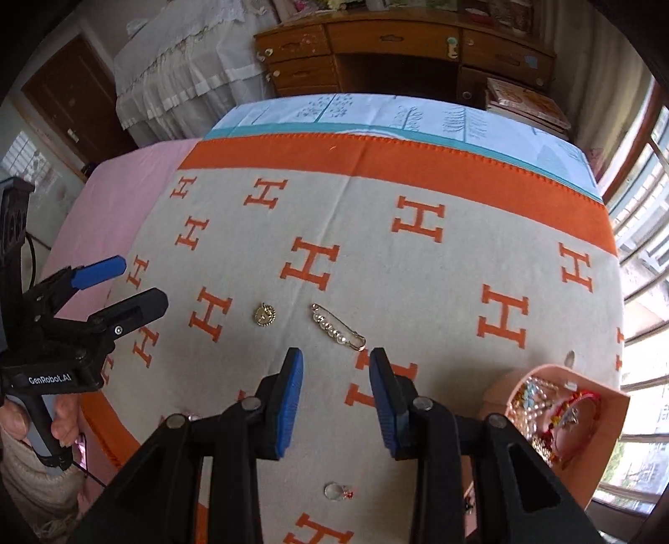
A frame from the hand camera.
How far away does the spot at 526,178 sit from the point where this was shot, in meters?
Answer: 0.212 m.
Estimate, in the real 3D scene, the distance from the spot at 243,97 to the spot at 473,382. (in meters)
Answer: 1.377 m.
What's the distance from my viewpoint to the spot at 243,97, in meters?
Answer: 0.933 m.
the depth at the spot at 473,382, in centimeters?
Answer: 16.1 cm.
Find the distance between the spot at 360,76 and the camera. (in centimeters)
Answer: 86.6 cm.
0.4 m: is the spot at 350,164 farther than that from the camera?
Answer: No.
